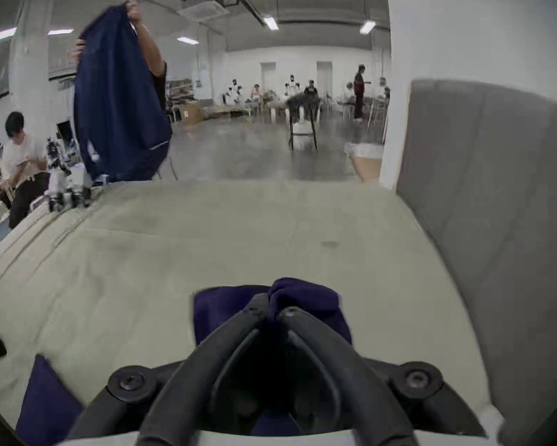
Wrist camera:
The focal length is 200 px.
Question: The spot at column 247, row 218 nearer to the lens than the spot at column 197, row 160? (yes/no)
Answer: yes

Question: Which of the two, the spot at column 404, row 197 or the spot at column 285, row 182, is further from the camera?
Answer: spot at column 285, row 182

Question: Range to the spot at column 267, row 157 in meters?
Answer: 2.463

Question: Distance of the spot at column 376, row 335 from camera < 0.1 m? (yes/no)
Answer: no

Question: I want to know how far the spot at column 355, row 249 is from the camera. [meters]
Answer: 0.420

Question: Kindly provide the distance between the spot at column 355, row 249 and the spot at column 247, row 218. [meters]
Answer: 0.279

